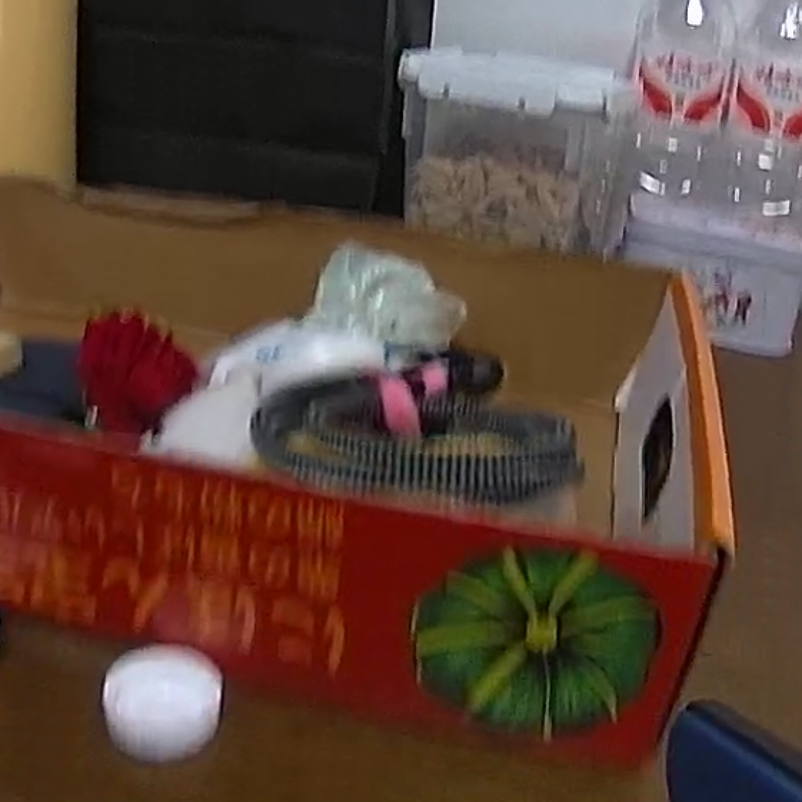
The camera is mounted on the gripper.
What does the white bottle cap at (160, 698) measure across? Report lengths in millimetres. 30 millimetres
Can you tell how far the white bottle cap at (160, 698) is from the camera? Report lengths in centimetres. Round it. 27 centimetres
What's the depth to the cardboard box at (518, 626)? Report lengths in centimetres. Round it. 25 centimetres
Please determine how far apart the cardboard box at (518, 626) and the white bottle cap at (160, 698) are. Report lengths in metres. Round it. 0.09 metres
